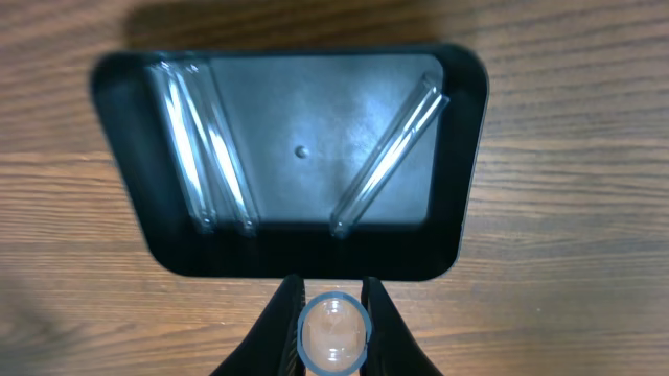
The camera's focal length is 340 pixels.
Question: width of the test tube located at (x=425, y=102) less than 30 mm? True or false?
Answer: True

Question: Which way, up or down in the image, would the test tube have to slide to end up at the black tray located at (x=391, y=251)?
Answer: down

